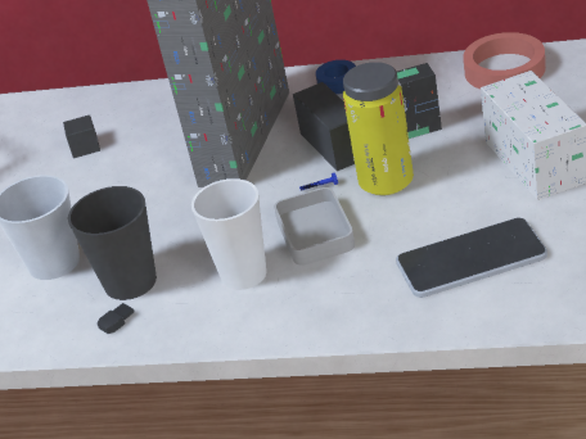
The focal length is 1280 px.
Operator: Looking at this photo, is the block located at (x=81, y=136) or the cup located at (x=233, y=234) farther from where the picture was taken?
Robot: The block is deeper.
Operator: Would the tray located at (x=314, y=226) be more than 3 metres from the camera in this shot?
Robot: Nope.
Operator: Nearer to camera: the spot at pixel (x=266, y=25), or the spot at pixel (x=222, y=320)?
Robot: That would be the spot at pixel (x=222, y=320).
Operator: Can you tell how far the spot at pixel (x=252, y=150) is from the camera (m)?
Robot: Its depth is about 1.54 metres.
Operator: What's the camera's distance to the spot at pixel (x=346, y=129) (m)?
Robot: It's about 1.48 metres away.
Operator: Depth of the spot at pixel (x=118, y=21) from the viewer (m)?
Robot: Depth: 2.01 metres.
Operator: Compute the depth difference, the spot at pixel (x=280, y=8) minus the spot at pixel (x=292, y=312). Use m.
Robot: It's 0.64 metres farther away.
